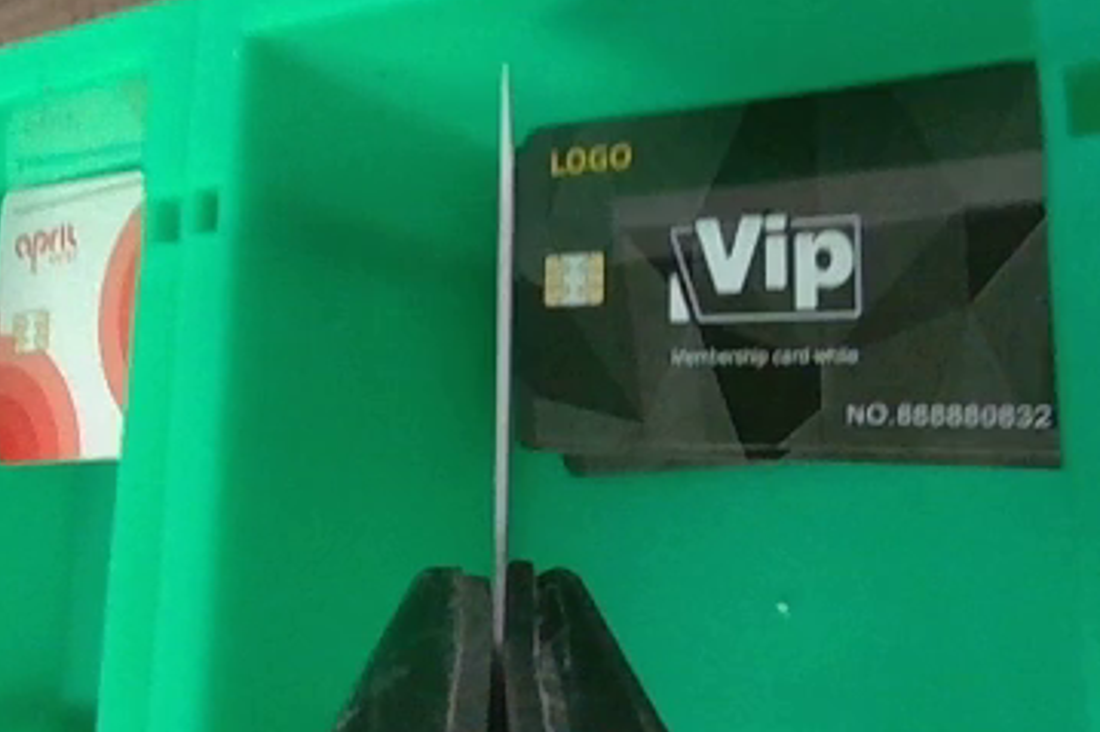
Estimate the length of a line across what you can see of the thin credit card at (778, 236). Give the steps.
True size: about 5.4 cm
Edge pixels: (772, 98), (789, 456)
Size in pixels = sqrt((789 - 772)^2 + (456 - 98)^2) = 358 px
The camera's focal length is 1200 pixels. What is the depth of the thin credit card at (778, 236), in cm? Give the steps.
Distance = focal length * true size / size in pixels = 1200 * 5.4 / 358 = 18.1 cm
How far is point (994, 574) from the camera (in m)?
0.17
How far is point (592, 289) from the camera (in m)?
0.20
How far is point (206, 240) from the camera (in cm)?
16.5
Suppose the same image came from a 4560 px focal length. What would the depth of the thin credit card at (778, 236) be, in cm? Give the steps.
Distance = focal length * true size / size in pixels = 4560 * 5.4 / 358 = 68.8 cm
